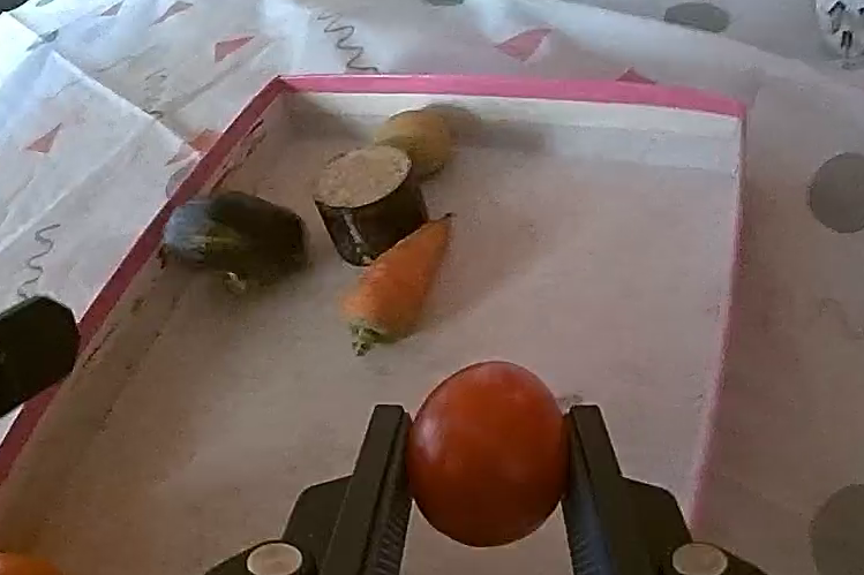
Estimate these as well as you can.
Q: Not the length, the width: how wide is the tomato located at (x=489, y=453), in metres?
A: 0.024 metres.
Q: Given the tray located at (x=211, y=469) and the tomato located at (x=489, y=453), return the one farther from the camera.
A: The tray.
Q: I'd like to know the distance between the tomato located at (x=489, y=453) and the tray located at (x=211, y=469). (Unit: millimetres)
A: 125 millimetres.
